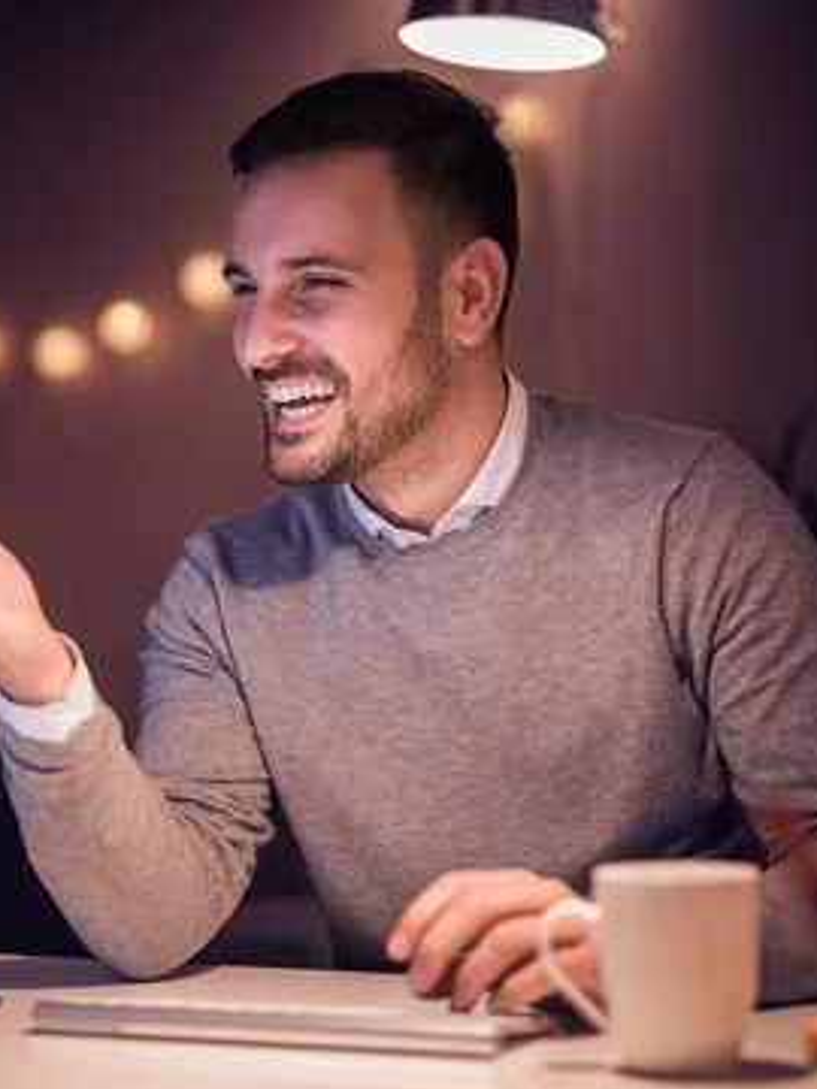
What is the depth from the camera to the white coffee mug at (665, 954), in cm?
118.8
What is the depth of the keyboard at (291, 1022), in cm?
132.2
